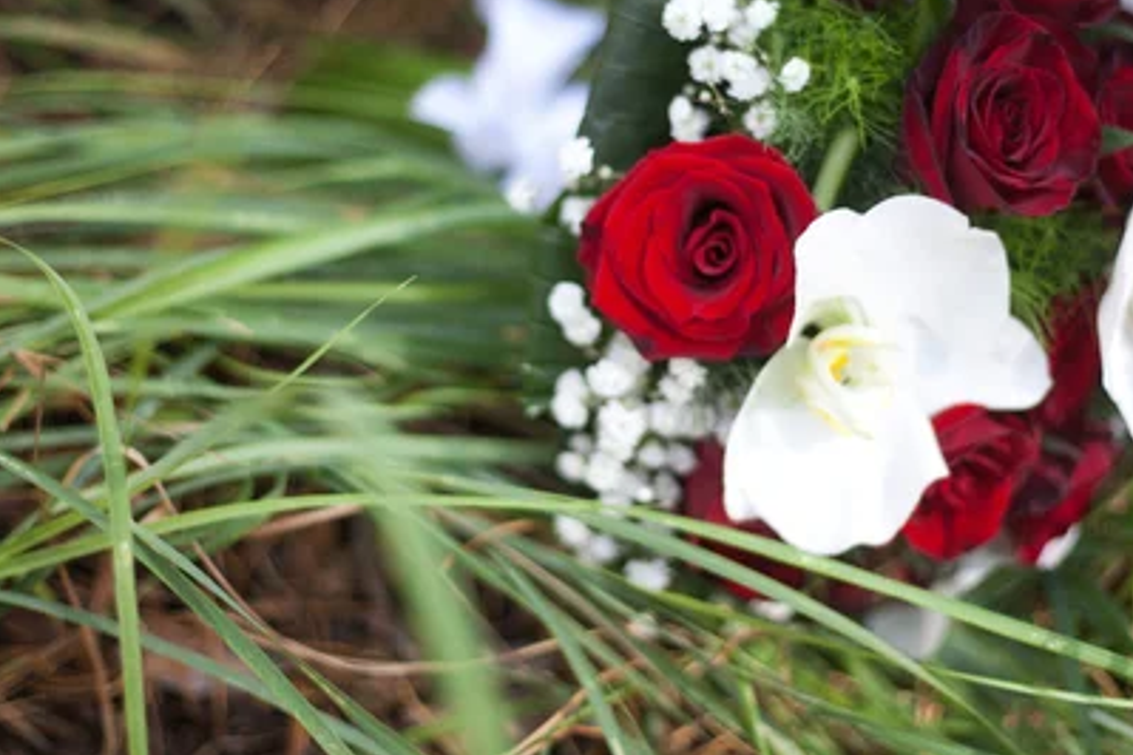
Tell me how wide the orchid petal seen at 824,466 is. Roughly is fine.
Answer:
~49 millimeters.
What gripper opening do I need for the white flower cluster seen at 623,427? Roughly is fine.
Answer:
~40 millimeters.
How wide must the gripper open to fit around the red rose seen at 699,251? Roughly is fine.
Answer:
~56 millimeters.
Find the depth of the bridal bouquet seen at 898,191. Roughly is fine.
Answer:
~485 millimeters.
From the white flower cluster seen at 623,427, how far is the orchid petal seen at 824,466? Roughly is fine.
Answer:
~59 millimeters.
